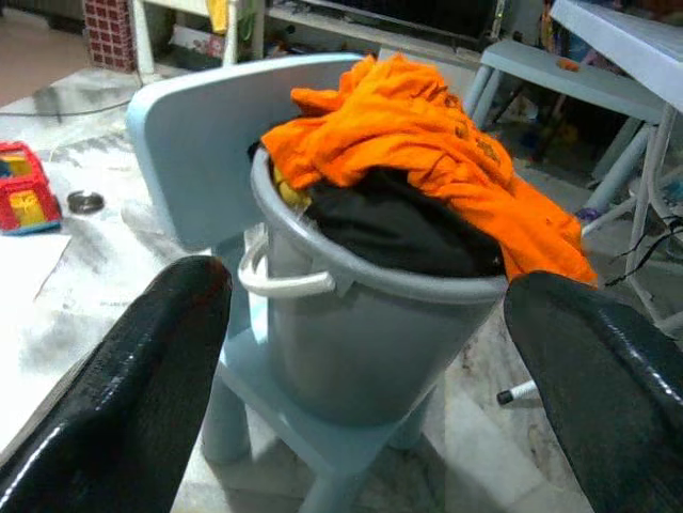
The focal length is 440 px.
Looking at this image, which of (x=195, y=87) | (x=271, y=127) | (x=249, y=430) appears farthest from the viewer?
(x=249, y=430)

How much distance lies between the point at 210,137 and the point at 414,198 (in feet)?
0.73

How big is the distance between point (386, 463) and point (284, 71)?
708mm

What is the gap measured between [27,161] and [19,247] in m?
0.24

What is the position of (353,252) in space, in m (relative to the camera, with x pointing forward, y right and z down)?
(0.335, 0.006, -0.003)

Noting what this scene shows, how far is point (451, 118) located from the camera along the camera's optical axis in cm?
42.1

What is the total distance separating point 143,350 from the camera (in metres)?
0.06

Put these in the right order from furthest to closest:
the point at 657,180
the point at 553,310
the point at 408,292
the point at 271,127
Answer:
the point at 657,180 > the point at 271,127 > the point at 408,292 > the point at 553,310

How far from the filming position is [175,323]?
0.07m

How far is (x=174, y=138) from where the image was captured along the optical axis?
403 mm

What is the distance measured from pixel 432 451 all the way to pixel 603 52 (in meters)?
0.81

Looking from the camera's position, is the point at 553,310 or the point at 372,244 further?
the point at 372,244

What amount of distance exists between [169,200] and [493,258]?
0.31 meters

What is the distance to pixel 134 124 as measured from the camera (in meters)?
0.38

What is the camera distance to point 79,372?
2.36 inches

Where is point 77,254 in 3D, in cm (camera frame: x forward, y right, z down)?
(103.5, -64.9, -0.5)

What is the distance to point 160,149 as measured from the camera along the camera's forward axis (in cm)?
39.5

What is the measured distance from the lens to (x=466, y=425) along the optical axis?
91.0 centimetres

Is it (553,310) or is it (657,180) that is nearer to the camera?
(553,310)

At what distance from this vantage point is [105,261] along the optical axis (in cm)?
103.8

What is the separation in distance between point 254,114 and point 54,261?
0.81 m

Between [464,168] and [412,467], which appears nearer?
[464,168]

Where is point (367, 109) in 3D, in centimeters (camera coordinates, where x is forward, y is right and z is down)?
(38.6, 1.9, -13.2)
